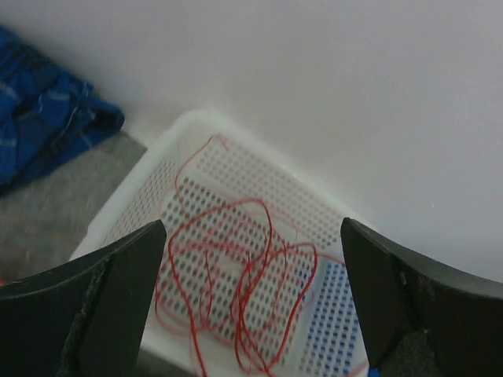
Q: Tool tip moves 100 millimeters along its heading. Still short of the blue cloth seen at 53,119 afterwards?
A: yes
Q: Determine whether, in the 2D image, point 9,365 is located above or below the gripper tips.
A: below
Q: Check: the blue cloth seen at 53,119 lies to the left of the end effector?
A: yes
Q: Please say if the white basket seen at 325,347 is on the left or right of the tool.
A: right
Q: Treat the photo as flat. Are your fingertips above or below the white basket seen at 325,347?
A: above
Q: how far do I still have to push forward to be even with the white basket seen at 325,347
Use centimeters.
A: 1.7
